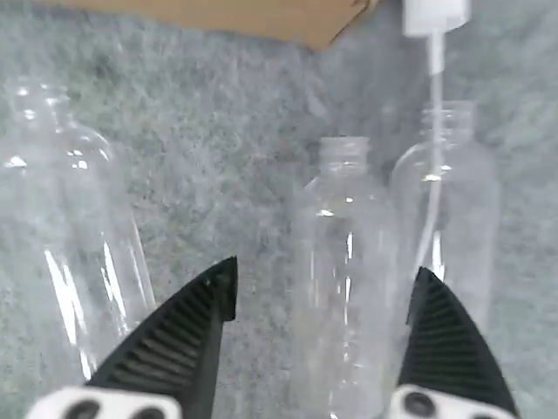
The range offset of the spot at pixel (515, 337) beyond the spot at pixel (132, 186) is 3.7 centimetres.
The camera sees the spot at pixel (181, 75) at a depth of 15.9 centimetres.
The scene depth at the spot at pixel (188, 340) is 9.4 centimetres.
The distance from the camera to the spot at pixel (223, 98) is 16.3 centimetres.
The camera is separated from the spot at pixel (544, 243) by 19.4 centimetres.
Looking through the camera, the spot at pixel (46, 159) is about 16.0 centimetres away.
The distance separating the spot at pixel (544, 243) and the spot at pixel (188, 340) is roughly 18.1 centimetres.
